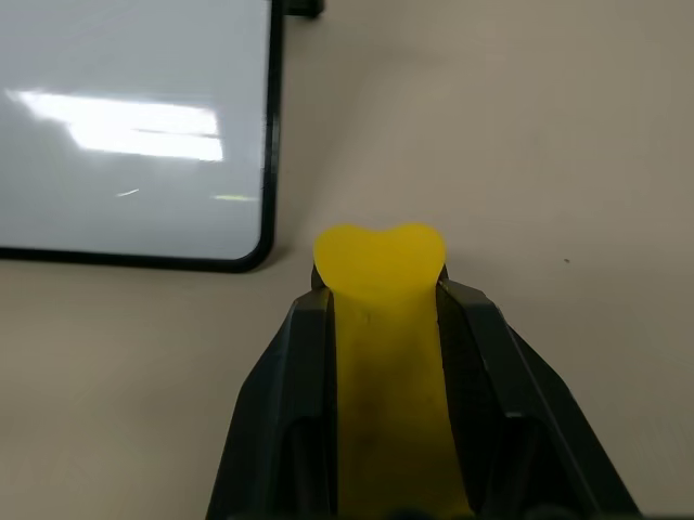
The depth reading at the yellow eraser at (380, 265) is 3.8 inches.
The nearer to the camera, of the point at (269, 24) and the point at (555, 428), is the point at (555, 428).
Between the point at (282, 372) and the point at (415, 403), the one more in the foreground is the point at (282, 372).
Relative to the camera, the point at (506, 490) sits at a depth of 2.6 inches.
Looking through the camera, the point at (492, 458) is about 2.6 inches away.
